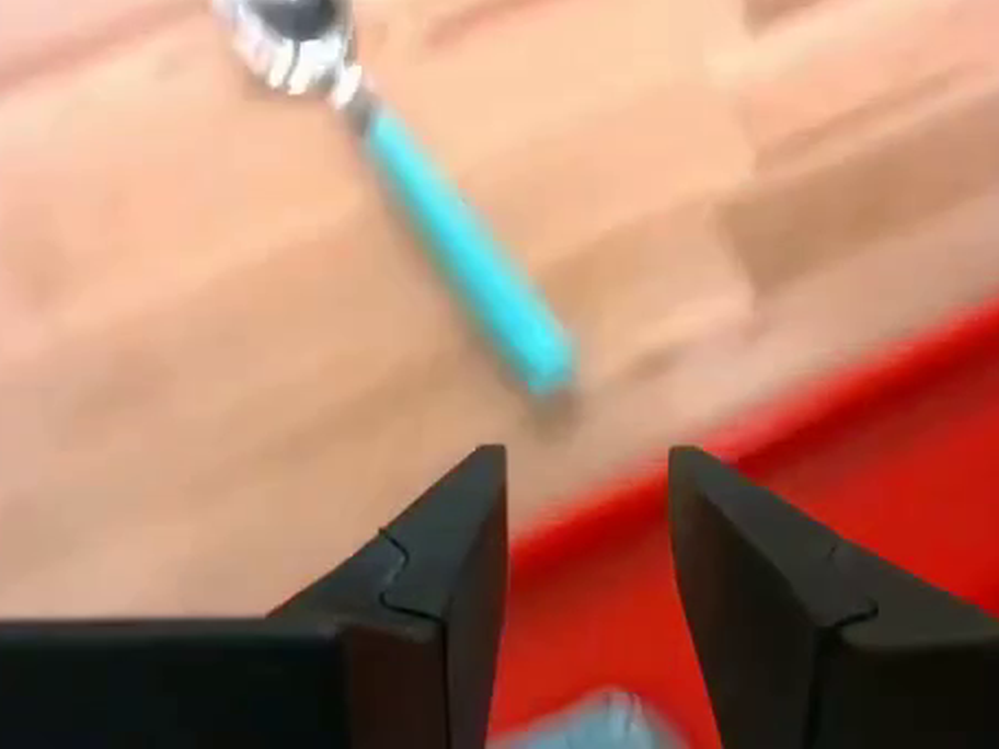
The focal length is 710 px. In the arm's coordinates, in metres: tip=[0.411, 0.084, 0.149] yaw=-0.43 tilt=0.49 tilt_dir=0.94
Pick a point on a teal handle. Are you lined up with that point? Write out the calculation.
Teal handle: pixel (507, 303)
Where the gripper would land: (520, 468)
Offset right in the image ≈ -0.005 m
Offset up in the image ≈ 0.057 m
Image right, in the arm's axes = (cos(yaw), sin(yaw)) = (cos(-0.43), sin(-0.43)) = (0.909, -0.417)
Image up, in the arm's axes = (-sin(yaw), cos(yaw)) = (0.417, 0.909)
Move = offset right * image right + offset up * image up = -0.005 * (0.909, -0.417) + 0.057 * (0.417, 0.909) = (0.019, 0.054) m
Target = tip + move = (0.411, 0.084) + (0.019, 0.054) = (0.430, 0.138) m
Distance to move = sqrt(0.019^2 + 0.054^2) = 0.057 m
Lined up (within 0.02 m)? 0.057 >= 0.02, so no
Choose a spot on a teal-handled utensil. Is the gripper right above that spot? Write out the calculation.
Teal-handled utensil: pixel (281, 3)
Where the gripper would land: (520, 468)
Offset right in the image ≈ -0.088 m
Offset up in the image ≈ 0.168 m
Image right, in the arm's axes = (cos(yaw), sin(yaw)) = (cos(-0.43), sin(-0.43)) = (0.909, -0.417)
Image up, in the arm's axes = (-sin(yaw), cos(yaw)) = (0.417, 0.909)
Move = offset right * image right + offset up * image up = -0.088 * (0.909, -0.417) + 0.168 * (0.417, 0.909) = (-0.010, 0.189) m
Target = tip + move = (0.411, 0.084) + (-0.010, 0.189) = (0.401, 0.273) m
Distance to move = sqrt((-0.010)^2 + 0.189^2) = 0.189 m
Lined up (within 0.02 m)? 0.189 >= 0.02, so no
